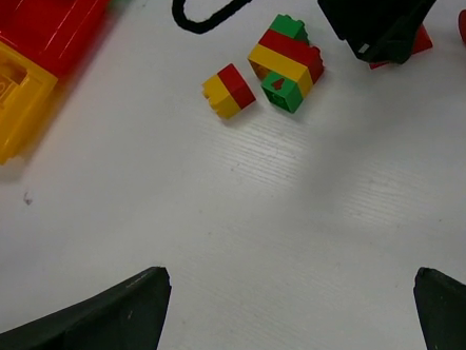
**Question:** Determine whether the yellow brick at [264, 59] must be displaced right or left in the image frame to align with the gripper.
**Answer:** right

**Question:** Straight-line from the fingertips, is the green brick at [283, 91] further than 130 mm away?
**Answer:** Yes

